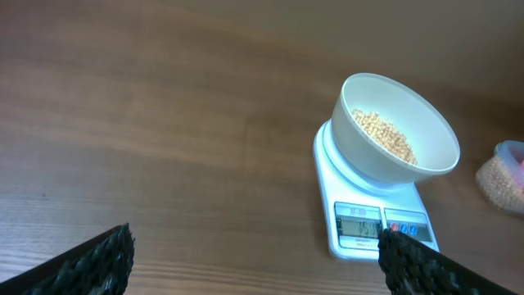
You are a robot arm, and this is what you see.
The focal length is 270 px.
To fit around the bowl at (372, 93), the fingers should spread 6.1 inches.
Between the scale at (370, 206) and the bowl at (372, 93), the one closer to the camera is the scale.
